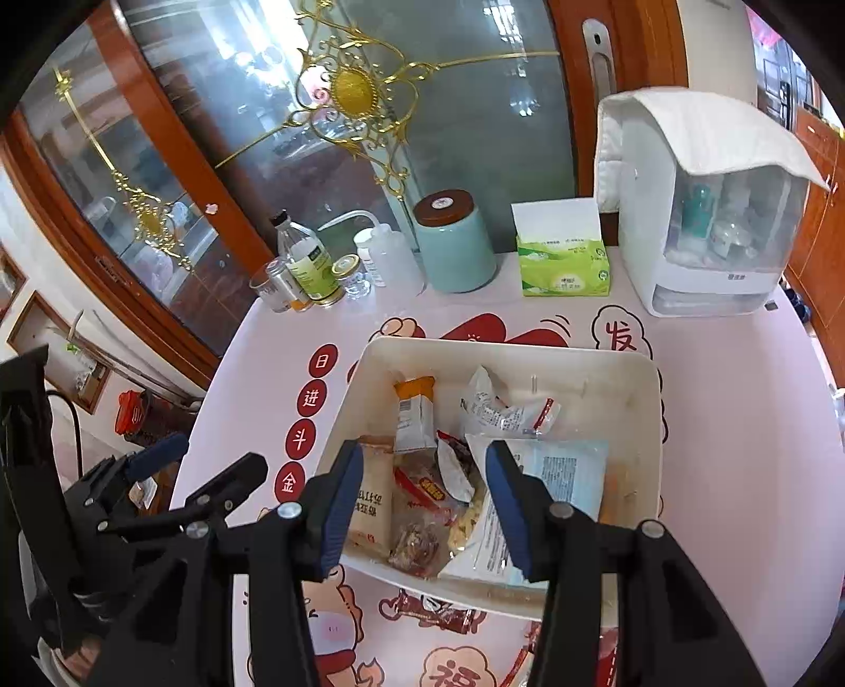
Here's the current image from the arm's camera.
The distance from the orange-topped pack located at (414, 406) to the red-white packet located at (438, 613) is 229 mm.
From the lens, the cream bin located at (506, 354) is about 319 mm away.
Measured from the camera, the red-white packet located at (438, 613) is 253 mm away.
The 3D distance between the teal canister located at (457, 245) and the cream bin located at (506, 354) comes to 183 mm.
